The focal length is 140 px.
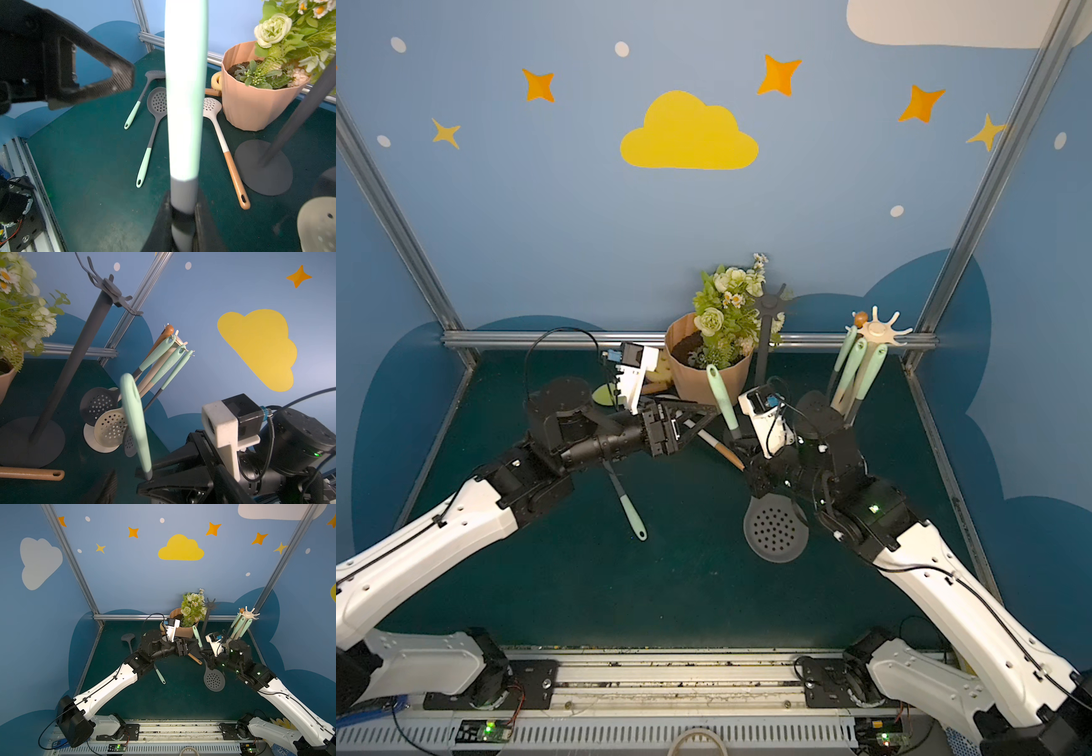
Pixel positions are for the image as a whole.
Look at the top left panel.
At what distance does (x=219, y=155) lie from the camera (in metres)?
0.409

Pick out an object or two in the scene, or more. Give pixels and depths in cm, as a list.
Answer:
- wooden handle (235, 178): 34.5 cm

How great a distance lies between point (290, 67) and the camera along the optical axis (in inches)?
10.80

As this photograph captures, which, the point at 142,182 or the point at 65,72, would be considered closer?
the point at 65,72

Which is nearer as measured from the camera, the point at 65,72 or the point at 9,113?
the point at 65,72

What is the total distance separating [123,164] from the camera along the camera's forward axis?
0.455 metres

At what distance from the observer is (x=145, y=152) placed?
0.449m

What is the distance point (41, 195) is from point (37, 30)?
0.506 m

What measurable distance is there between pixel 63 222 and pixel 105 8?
734 mm

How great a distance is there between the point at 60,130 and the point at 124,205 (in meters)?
0.413

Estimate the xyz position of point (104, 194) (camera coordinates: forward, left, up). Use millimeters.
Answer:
(415, 173, -177)

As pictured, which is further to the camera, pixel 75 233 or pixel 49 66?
pixel 75 233

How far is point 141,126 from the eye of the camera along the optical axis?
525 millimetres

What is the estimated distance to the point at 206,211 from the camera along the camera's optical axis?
0.074 m

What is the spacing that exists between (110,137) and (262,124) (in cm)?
49.4

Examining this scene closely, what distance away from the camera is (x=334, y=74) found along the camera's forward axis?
145 mm

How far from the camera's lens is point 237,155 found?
395 millimetres

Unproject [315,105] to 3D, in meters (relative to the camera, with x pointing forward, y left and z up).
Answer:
(0.180, -0.204, 0.026)
